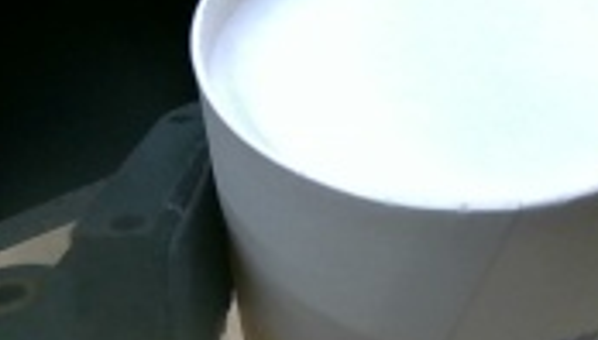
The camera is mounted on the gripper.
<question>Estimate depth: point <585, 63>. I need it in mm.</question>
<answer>74</answer>
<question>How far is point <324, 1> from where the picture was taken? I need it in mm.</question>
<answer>85</answer>
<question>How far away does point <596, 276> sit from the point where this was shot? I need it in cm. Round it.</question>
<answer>7</answer>
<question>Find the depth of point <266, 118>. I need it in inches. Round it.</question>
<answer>3</answer>
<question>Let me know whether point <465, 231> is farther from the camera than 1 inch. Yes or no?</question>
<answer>Yes</answer>
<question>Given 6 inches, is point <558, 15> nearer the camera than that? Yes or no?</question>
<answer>Yes</answer>
